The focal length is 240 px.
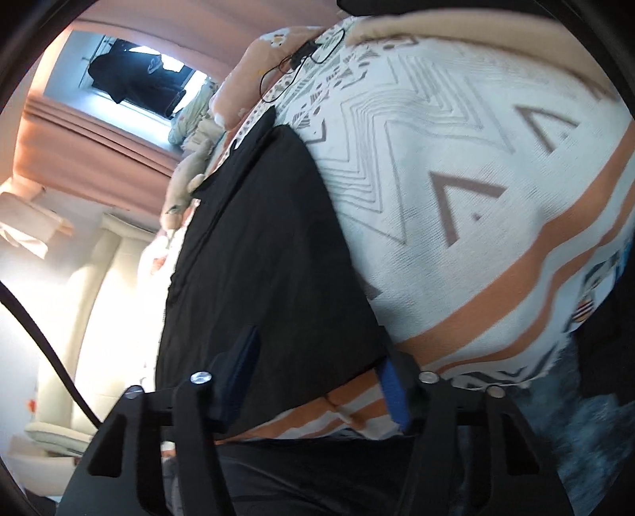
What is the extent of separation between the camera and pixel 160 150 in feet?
4.548

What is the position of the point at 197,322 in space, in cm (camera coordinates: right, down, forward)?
(-16.9, 7.3, 34.0)

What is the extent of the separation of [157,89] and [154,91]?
3.2cm

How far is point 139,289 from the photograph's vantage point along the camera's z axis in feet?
4.568

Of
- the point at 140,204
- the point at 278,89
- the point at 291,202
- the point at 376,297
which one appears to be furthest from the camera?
the point at 140,204

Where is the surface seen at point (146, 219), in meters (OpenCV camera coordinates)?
(-1.338, -0.427, 1.702)

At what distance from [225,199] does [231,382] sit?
16.64 inches

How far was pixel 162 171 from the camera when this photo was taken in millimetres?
1475

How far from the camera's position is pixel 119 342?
3.629 ft

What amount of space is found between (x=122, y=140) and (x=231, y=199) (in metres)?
1.615

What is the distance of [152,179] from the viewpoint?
4.932 feet

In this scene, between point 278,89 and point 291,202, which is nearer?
point 291,202

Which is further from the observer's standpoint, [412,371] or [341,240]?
[341,240]

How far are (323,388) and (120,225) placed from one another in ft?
7.117

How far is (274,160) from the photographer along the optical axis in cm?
31.9

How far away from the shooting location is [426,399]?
0.069 m

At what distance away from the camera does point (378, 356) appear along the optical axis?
0.102 meters

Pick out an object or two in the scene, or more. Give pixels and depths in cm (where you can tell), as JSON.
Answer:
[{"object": "garment", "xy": [270, 246]}, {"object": "padded headboard", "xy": [99, 278], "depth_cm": 126.8}, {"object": "bedspread", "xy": [476, 158]}, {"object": "black cable", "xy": [301, 55]}]
